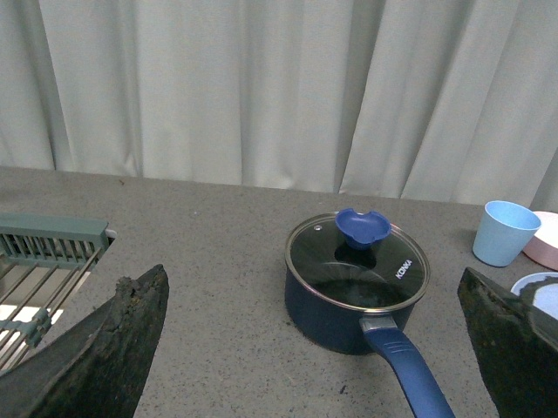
Question: how far is it the point at [494, 212] to the point at [73, 363]
A. 1.243 meters B. 0.634 meters
Answer: B. 0.634 meters

Question: how much behind the point at [172, 286] is the point at [44, 106]
A. 0.359 meters B. 0.197 meters
Answer: B. 0.197 meters

Question: Depth comparison between the point at [494, 212] and the point at [125, 404]: which is farther?
A. the point at [125, 404] B. the point at [494, 212]
Answer: B. the point at [494, 212]

Question: Between the point at [73, 363] and the point at [180, 185], which is nearer the lens?
A. the point at [180, 185] B. the point at [73, 363]
Answer: B. the point at [73, 363]

Question: Is the separation between the point at [155, 197] and the camera under 1 meter?
A. Yes B. No
Answer: A. Yes

